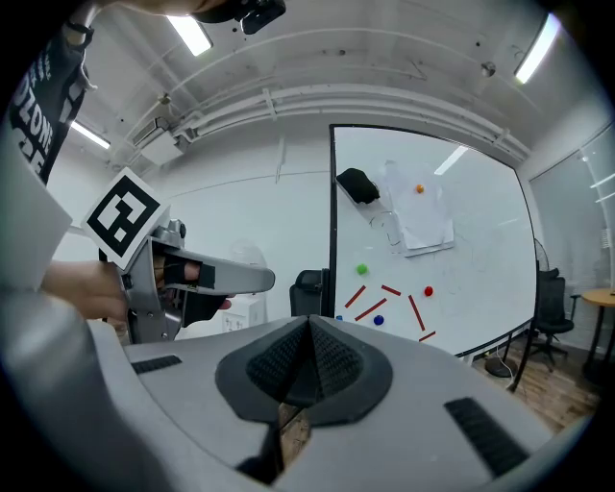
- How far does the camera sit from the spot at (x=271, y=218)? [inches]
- It's 58.2 in away.
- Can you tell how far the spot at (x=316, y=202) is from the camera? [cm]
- I'd say 143.3 cm.
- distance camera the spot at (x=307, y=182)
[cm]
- 149.1 cm or so.
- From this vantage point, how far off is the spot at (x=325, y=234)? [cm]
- Its depth is about 136.4 cm.
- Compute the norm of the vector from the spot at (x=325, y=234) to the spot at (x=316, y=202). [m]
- Around 0.355 m, point to point.
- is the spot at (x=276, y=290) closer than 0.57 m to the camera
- No
